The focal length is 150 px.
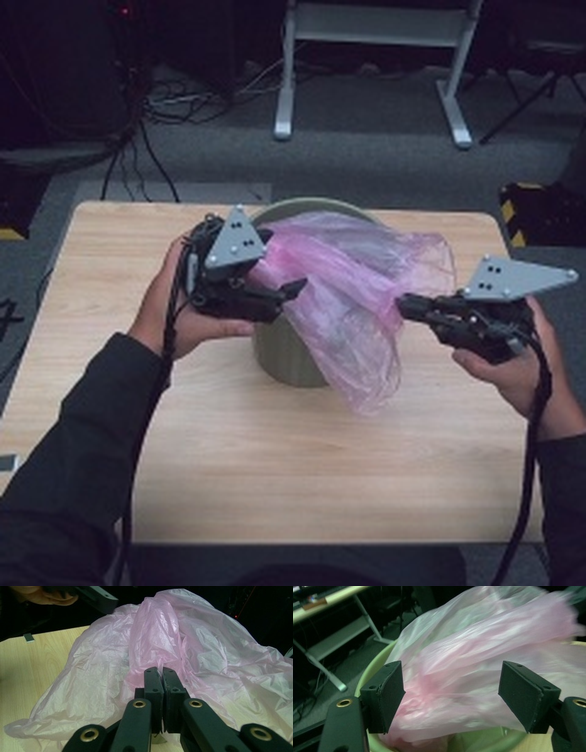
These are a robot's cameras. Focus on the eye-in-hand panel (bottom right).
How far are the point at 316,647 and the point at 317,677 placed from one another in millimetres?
358

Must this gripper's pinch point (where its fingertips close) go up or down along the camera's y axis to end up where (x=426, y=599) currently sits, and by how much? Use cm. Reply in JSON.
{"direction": "up", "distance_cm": 65.5}

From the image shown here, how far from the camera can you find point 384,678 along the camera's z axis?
82mm

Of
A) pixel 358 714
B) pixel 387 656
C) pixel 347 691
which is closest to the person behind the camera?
pixel 358 714

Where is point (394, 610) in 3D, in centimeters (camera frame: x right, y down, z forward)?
(-59.6, -77.9, 199.5)

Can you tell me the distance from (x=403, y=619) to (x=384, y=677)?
226.0 cm

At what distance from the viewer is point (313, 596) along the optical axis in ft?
4.34

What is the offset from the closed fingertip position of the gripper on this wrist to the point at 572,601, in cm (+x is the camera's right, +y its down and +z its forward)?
(11.2, -6.9, 2.5)

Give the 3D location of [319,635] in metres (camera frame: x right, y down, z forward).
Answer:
(-1.272, -0.353, 1.572)

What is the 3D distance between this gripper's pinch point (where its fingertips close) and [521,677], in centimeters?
4.6

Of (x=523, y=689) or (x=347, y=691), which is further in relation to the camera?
(x=347, y=691)

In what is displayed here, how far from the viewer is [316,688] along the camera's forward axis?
157.7cm

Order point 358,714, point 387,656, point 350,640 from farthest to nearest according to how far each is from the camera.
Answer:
point 350,640 > point 387,656 > point 358,714

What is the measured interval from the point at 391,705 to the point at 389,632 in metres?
2.16

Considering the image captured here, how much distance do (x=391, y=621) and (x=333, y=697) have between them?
125.8cm

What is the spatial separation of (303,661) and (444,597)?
1.53 metres

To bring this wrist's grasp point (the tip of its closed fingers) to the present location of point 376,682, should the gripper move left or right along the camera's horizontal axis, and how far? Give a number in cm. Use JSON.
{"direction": "left", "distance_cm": 4.3}

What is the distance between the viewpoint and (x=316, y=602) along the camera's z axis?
113.1 centimetres

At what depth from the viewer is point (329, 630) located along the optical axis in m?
1.63

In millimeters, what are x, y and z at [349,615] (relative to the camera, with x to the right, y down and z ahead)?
(-1042, -621, 1729)

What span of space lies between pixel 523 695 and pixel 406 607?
2.01 meters

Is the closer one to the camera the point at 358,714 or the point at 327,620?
the point at 358,714

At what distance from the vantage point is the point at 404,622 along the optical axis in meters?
2.11

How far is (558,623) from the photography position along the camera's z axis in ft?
0.47

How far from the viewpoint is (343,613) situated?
5.498ft

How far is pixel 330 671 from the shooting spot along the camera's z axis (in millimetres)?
1698
